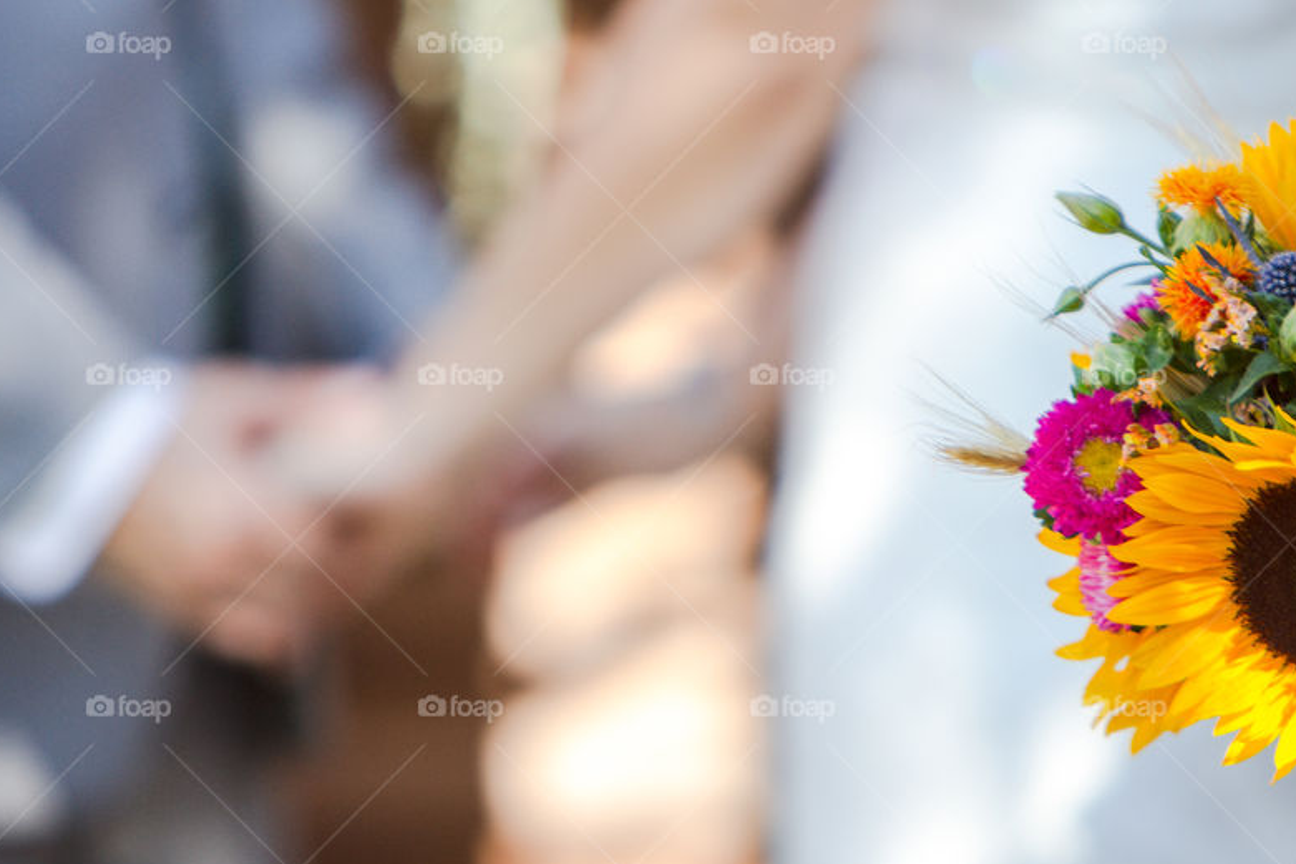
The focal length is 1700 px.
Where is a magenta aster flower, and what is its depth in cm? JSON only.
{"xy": [1086, 463], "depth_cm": 50.8}
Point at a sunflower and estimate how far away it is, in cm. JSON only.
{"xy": [1278, 596], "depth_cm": 49.5}
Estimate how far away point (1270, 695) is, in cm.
49.8
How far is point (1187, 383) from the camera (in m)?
0.509
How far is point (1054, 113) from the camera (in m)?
0.761
